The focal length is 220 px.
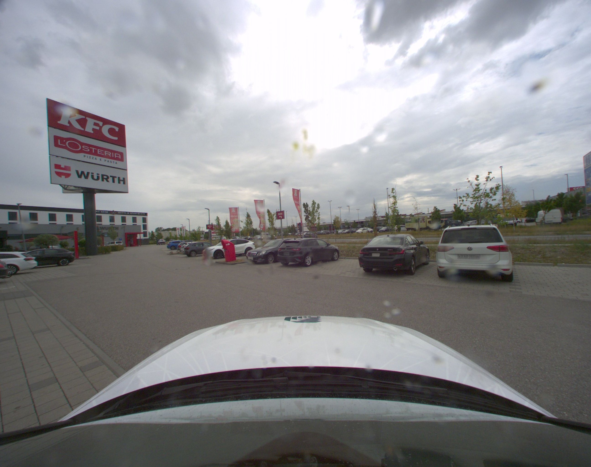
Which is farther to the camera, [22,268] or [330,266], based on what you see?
[22,268]

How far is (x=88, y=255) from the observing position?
101 feet

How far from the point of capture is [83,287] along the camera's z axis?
834 cm

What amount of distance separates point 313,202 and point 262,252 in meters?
9.29

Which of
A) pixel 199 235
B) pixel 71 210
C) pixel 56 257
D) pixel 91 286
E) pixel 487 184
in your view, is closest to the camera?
pixel 91 286

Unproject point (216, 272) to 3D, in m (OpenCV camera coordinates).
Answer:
(-4.02, 1.92, 10.72)

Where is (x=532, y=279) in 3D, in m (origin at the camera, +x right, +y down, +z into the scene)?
(6.60, 1.32, 6.27)

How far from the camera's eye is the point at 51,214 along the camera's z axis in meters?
74.5

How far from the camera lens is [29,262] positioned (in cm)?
1429

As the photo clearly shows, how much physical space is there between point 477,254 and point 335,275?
4410 mm

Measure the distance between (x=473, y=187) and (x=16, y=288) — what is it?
22.4m

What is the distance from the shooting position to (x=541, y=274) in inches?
271

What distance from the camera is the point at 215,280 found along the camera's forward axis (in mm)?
8547

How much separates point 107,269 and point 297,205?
1607cm

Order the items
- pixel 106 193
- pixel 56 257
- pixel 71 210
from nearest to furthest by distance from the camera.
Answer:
pixel 56 257 → pixel 106 193 → pixel 71 210

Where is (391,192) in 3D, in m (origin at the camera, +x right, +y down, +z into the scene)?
(6.92, -2.98, 16.71)

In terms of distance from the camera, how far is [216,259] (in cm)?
1810

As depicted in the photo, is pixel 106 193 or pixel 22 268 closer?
pixel 22 268

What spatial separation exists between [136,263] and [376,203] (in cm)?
2447

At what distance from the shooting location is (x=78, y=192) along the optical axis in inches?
1287

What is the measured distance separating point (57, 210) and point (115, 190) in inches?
2764

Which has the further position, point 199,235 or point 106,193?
point 199,235

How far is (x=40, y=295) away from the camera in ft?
24.2
